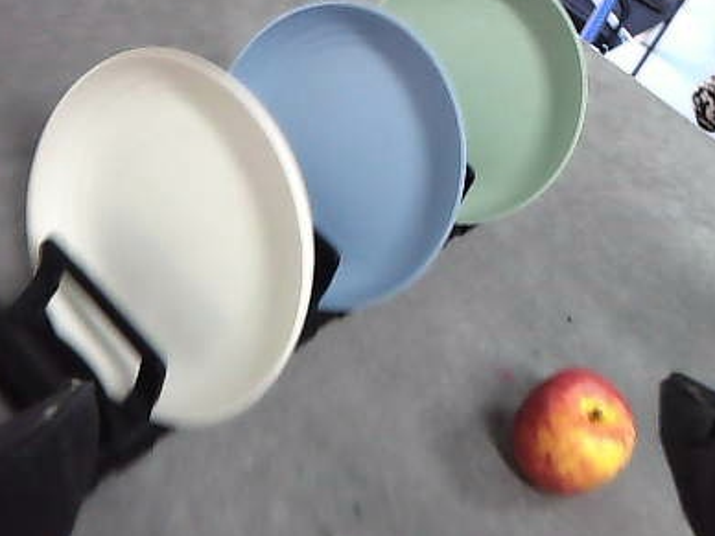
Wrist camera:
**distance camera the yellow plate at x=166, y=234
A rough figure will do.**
0.49 m

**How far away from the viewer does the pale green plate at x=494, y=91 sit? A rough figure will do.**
0.64 m

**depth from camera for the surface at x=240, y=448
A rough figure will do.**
0.52 m

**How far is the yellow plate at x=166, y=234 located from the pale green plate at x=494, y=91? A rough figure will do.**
0.29 m

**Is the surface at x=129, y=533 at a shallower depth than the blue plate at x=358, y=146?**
yes

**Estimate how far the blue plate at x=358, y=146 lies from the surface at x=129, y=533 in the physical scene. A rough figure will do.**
0.28 m

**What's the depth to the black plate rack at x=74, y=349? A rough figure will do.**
0.50 m

